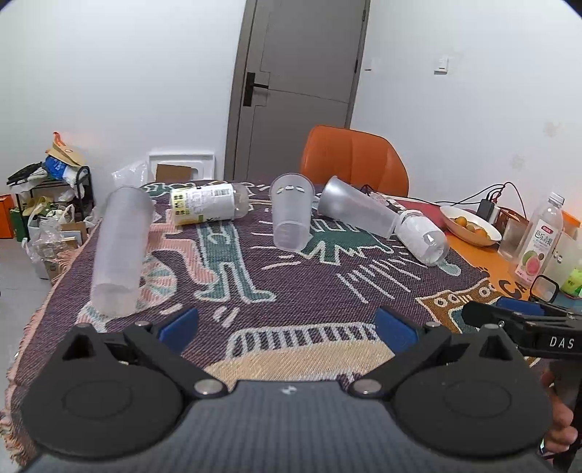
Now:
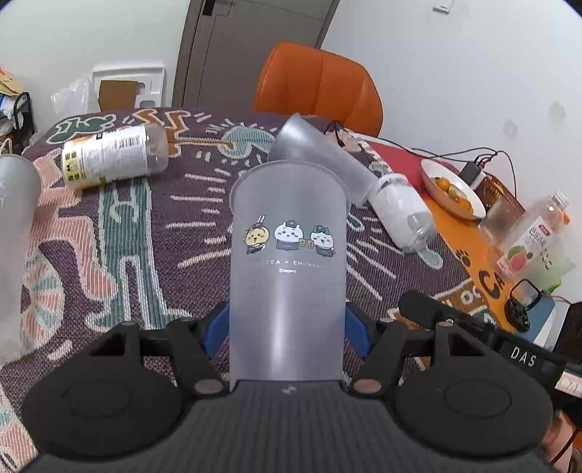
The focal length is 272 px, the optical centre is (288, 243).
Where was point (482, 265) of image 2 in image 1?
[502, 276]
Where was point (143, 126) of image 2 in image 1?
[229, 184]
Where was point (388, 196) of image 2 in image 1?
[408, 224]
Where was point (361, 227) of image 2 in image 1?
[391, 251]
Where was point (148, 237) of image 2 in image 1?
[239, 253]
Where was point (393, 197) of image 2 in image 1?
[411, 224]
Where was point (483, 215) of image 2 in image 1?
[499, 238]
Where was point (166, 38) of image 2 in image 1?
[213, 127]
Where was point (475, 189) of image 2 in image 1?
[493, 224]
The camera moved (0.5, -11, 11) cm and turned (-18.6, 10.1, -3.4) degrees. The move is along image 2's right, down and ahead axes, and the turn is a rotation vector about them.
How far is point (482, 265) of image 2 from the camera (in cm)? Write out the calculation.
In image 1: (502, 276)
Lens distortion: too large to triangulate
Estimated depth: about 44.0 cm
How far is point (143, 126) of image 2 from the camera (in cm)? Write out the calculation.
In image 1: (229, 184)
Lens distortion: too large to triangulate
Estimated depth: about 26.3 cm
